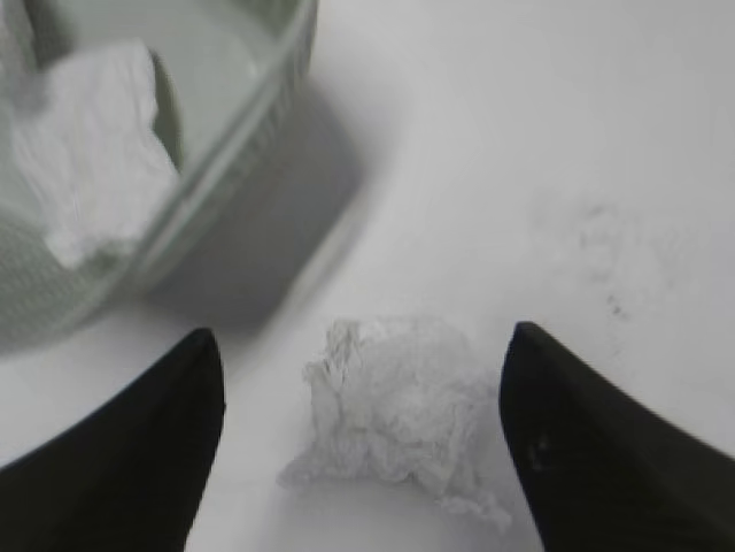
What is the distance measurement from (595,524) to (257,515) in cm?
14.3

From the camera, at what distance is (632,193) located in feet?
0.626

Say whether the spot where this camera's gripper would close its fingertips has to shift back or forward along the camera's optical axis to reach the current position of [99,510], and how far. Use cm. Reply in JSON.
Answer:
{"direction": "back", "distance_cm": 5.3}

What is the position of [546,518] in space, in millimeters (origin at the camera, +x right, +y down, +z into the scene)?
(31, 46, 100)

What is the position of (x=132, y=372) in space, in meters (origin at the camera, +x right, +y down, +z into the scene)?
(-0.085, 0.042, 0.203)

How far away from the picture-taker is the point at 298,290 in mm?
199

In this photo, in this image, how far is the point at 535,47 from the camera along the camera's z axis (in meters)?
0.200

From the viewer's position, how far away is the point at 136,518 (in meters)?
0.079

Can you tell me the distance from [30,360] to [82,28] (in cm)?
12.5

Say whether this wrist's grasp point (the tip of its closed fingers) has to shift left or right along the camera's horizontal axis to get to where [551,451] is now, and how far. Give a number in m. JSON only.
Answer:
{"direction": "right", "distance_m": 0.032}

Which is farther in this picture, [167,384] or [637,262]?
[637,262]

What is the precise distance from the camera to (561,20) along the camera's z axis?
201 millimetres

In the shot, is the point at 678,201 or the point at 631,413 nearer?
the point at 631,413

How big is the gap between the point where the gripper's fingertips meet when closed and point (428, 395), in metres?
0.074

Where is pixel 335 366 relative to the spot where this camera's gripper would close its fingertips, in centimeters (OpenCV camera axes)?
(-1.0, 1.2, 7.1)

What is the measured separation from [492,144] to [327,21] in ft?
0.251

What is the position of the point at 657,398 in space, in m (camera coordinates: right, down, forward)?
(0.092, 0.046, 0.183)

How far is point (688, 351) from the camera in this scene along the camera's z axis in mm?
183

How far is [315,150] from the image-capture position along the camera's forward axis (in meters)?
0.205

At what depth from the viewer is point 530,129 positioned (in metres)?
0.197

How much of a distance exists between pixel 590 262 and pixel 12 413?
212mm

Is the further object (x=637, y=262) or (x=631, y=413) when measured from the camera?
(x=637, y=262)

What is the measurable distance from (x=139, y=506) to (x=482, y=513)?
13.4 centimetres

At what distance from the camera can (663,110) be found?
193mm

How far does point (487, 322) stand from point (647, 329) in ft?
0.167
